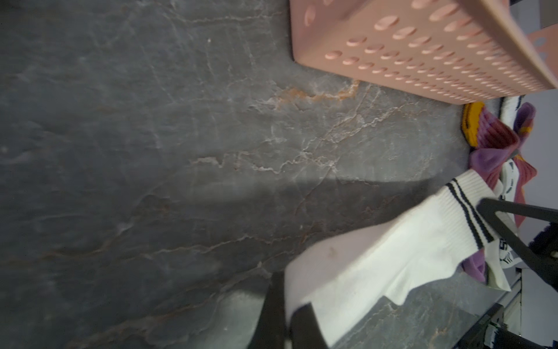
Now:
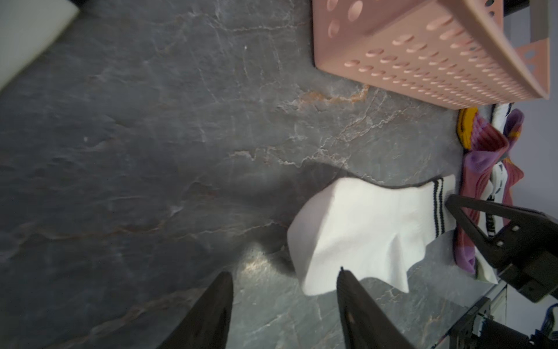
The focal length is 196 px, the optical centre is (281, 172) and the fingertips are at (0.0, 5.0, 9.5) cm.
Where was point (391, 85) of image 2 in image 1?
[384, 79]
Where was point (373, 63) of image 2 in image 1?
[357, 54]
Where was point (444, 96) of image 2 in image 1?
[445, 90]
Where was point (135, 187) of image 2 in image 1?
[71, 203]
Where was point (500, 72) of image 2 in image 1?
[505, 59]
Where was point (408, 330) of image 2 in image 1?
[411, 346]
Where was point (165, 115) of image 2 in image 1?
[108, 119]
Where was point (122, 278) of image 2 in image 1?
[55, 310]
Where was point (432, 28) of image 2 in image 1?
[419, 6]
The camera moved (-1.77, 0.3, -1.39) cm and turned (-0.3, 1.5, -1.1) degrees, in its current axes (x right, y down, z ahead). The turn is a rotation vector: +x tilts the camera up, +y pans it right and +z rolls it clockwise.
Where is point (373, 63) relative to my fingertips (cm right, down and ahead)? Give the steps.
In image 1: (357, 54)
Lens distortion: small
Without the rotation = (357, 54) rotated by (0.3, -1.5, 1.1) degrees = (354, 55)
Shift in x = 354 − 373 = -19 px
Pixels from centre = 354 − 281 = 73 px
Depth = (focal length × move right − pixels from centre × move ahead) / shift = (196 × (-1.77) − 73 × (-1.39)) / (-19) = (-346.92 − (-101.47)) / (-19) = -245.45 / (-19) = 12.9 cm
Right of the camera ≈ 6.0 cm
Down from the camera ≈ -6.7 cm
Offset = (right, down, depth) − fingertips = (6.0, -6.7, 12.9) − (0.0, 5.0, 9.5) = (6.0, -11.7, 3.4) cm
Is that point where the fingertips would close? no
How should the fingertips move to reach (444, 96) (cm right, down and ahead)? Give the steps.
In image 1: (445, 90)
Lens distortion: small
Without the rotation = (445, 90) rotated by (0.3, -1.5, 1.1) degrees = (438, 94)
Shift in x = 438 − 444 = -6 px, too small to triangulate
Estimated depth ≈ 20.2 cm
Right of the camera ≈ 16.9 cm
Down from the camera ≈ -7.3 cm
Offset = (right, down, depth) − fingertips = (16.9, -7.3, 20.2) − (0.0, 5.0, 9.5) = (16.9, -12.3, 10.7) cm
Is that point where the fingertips would close? no
